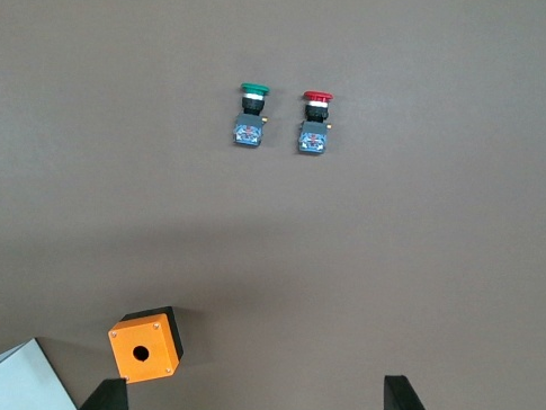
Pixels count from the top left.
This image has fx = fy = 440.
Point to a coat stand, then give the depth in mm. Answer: Not in this picture.
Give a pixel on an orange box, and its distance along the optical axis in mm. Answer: (145, 345), 575 mm
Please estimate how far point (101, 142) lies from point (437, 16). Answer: 481 mm.
